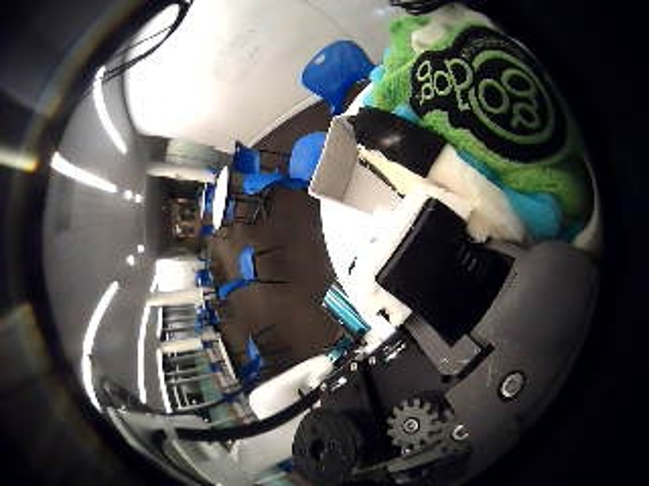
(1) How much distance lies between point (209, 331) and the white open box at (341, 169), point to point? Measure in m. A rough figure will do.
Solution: About 7.9 m
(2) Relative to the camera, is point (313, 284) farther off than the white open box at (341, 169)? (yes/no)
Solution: Yes
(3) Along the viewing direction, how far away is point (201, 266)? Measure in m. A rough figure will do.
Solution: About 6.1 m
